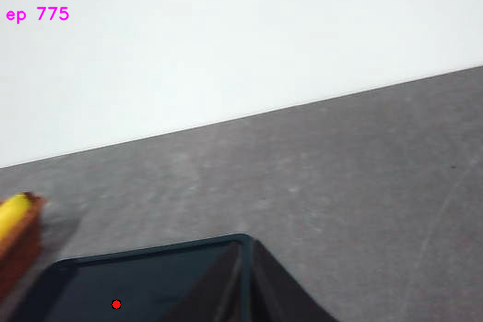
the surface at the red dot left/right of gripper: left
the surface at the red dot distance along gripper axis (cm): 23.7
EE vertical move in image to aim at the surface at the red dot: down
